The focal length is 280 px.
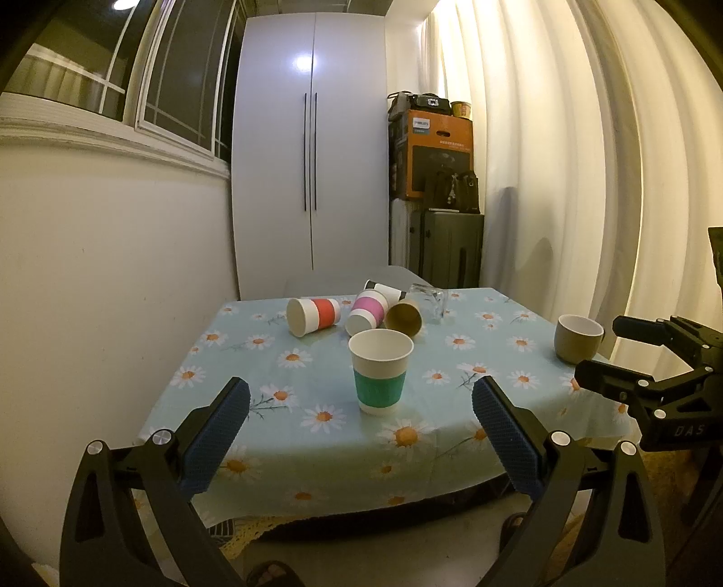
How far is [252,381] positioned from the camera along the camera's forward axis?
0.386 metres

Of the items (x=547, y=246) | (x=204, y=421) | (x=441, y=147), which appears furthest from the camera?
(x=441, y=147)

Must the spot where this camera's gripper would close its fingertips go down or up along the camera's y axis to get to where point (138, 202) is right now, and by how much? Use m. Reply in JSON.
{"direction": "up", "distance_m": 0.343}

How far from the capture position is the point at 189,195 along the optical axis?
0.987 metres

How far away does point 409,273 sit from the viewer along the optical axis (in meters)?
1.158

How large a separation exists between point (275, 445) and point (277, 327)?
0.321 meters

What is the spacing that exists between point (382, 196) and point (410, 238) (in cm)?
37.0

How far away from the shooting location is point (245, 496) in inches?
10.61

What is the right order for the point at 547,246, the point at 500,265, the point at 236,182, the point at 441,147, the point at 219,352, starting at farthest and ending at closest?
the point at 236,182 > the point at 441,147 > the point at 500,265 > the point at 547,246 > the point at 219,352

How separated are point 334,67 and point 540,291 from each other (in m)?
1.798

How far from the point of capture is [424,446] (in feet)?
0.968

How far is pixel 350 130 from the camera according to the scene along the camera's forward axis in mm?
1513

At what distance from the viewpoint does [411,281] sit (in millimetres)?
1045

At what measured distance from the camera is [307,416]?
12.72 inches

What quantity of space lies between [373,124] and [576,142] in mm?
1236

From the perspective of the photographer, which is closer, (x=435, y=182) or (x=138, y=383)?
(x=138, y=383)

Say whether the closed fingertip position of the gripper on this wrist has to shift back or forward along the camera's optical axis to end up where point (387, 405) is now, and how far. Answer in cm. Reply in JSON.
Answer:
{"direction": "forward", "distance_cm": 18.8}

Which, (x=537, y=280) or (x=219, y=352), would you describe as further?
(x=537, y=280)

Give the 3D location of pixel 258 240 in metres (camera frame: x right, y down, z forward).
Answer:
(-0.663, -0.394, 1.646)

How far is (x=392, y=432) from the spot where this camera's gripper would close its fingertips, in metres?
0.204

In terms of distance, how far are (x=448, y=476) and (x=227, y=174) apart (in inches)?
70.72

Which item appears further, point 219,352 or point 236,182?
point 236,182

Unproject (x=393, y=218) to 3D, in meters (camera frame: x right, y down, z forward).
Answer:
(0.193, -0.546, 1.743)

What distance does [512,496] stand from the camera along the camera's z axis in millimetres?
514

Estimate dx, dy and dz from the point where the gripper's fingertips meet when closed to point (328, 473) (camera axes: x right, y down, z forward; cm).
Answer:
(-4.1, 16.3, 14.9)

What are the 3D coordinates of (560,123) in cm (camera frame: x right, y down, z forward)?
(78.8, -72.3, 73.5)

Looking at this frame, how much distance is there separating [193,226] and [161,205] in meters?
0.302
